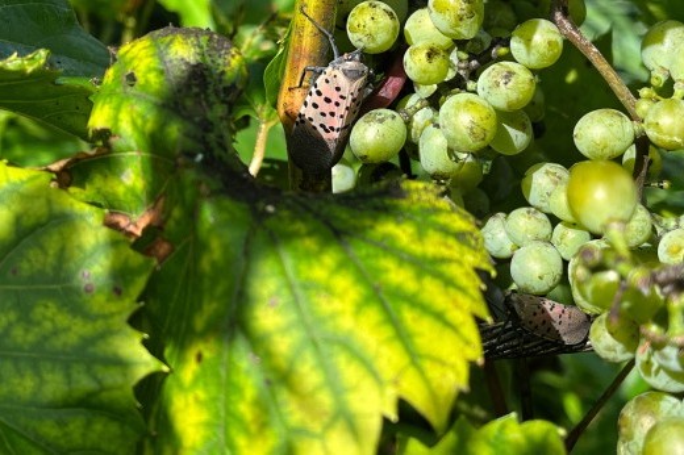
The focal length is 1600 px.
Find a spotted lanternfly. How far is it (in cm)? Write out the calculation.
Pixel: (329, 109)
Opposite edges: (309, 172), (346, 54)
Apparent size = sqrt((346 - 309)**2 + (172 - 54)**2) = 124 px
True size ~ 2.6 cm
Distance = focal length * true size / apparent size = 1600 * 2.6 / 124 = 33.5 cm
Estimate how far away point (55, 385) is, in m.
0.307
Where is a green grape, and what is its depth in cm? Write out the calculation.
Pixel: (584, 276)
Opposite edges: (582, 309), (587, 242)
Apparent size = sqrt((587 - 582)**2 + (309 - 242)**2) = 67 px
True size ~ 1.3 cm
Distance = focal length * true size / apparent size = 1600 * 1.3 / 67 = 31.0 cm
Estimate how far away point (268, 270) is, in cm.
29.9
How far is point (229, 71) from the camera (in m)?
0.328
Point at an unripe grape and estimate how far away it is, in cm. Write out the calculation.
Pixel: (600, 193)
Opposite edges: (572, 166), (628, 220)
Apparent size = sqrt((628 - 572)**2 + (220 - 166)**2) = 78 px
True size ~ 1.4 cm
Distance = focal length * true size / apparent size = 1600 * 1.4 / 78 = 28.7 cm
